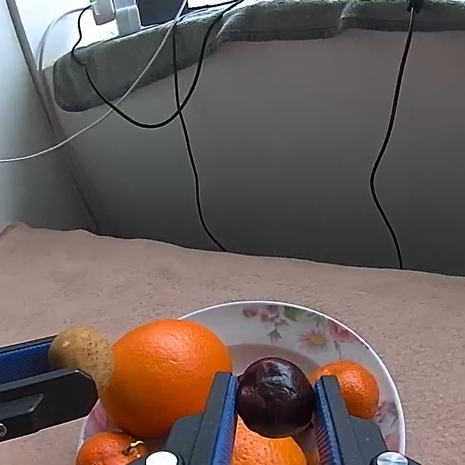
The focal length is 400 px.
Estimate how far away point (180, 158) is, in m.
0.476
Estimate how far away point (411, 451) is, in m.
0.197
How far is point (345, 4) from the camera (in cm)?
29.4
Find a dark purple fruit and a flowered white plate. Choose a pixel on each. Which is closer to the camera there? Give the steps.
Dark purple fruit: at (273, 395), depth ~ 10.9 cm
Flowered white plate: at (255, 330), depth ~ 25.4 cm
Depths: 10.9 < 25.4
Answer: dark purple fruit
